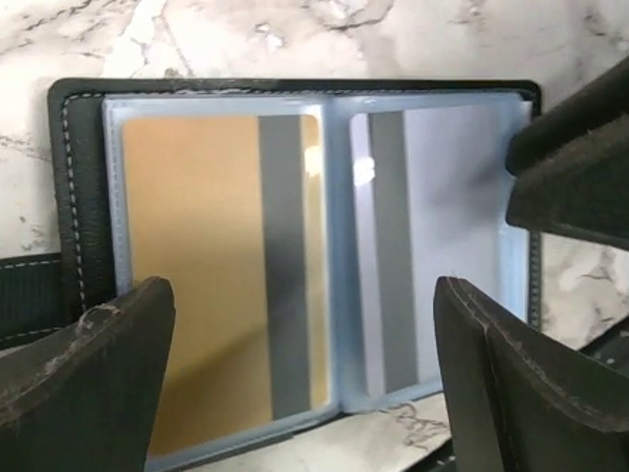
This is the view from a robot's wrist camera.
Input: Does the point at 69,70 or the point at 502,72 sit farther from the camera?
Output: The point at 502,72 is the more distant one.
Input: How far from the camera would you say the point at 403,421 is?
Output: 212 mm or so.
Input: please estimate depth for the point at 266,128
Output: It's roughly 165 mm from the lens.
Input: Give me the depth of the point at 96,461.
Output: Maybe 100 mm.
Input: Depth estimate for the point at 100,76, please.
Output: The camera is 151 mm from the point at 100,76.
